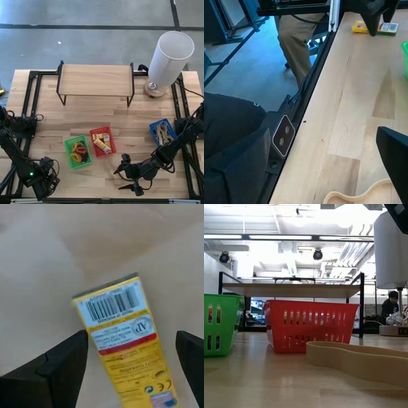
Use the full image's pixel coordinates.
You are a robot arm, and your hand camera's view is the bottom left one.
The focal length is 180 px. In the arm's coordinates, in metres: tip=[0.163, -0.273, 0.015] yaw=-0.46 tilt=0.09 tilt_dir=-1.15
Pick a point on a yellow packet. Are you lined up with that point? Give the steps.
Yellow packet: pixel (121, 334)
Where the gripper would land: (131, 339)
Gap right in the picture ≈ -0.007 m
Gap up in the picture ≈ 0.009 m
Picture right, in the arm's axes = (cos(yaw), sin(yaw)) = (cos(-0.46), sin(-0.46)) = (0.896, -0.444)
Picture up, in the arm's axes = (-sin(yaw), cos(yaw)) = (0.444, 0.896)
Move = gap right × picture right + gap up × picture up = -0.007 × (0.896, -0.444) + 0.009 × (0.444, 0.896) = (-0.002, 0.011) m
Target = tip + move = (0.163, -0.273) + (-0.002, 0.011) = (0.161, -0.262) m
Length of the move = √((-0.002)² + 0.011²) = 0.011 m
Lined up (within 0.02 m)? 0.011 < 0.02, so yes
